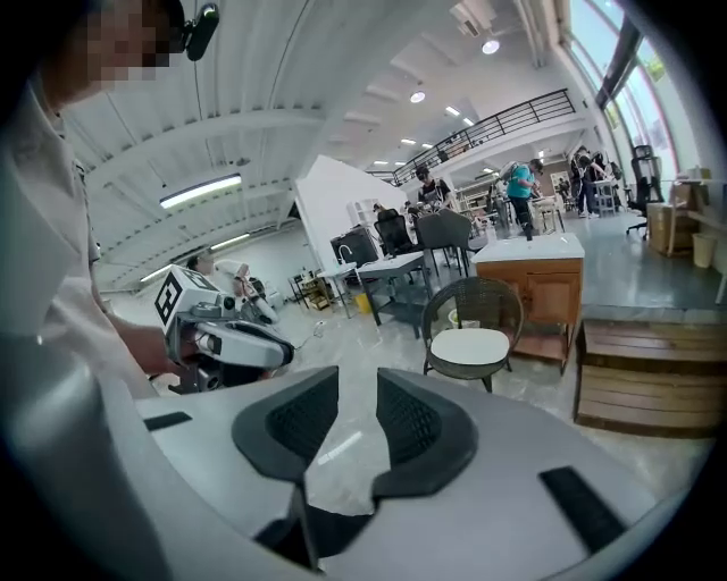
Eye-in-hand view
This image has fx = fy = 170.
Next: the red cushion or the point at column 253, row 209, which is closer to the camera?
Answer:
I don't see a red cushion.
Do you have the cushion in sight? Return a boolean.
Answer:
true
